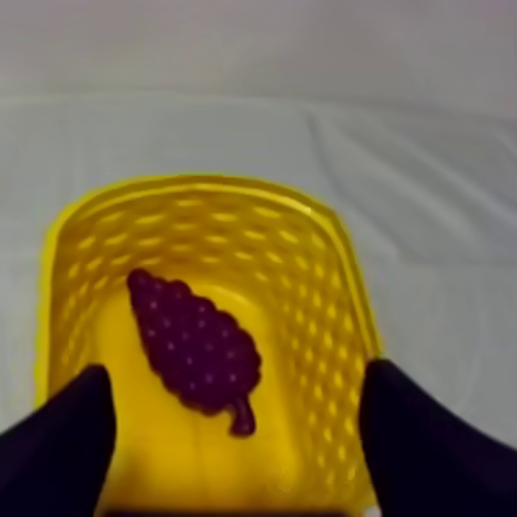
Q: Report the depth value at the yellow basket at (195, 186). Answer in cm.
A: ~32.8 cm
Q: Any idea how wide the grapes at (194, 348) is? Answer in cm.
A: ~6.3 cm
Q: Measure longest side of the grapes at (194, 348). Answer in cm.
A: ~11.7 cm
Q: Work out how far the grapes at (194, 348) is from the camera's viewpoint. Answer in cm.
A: ~32.9 cm
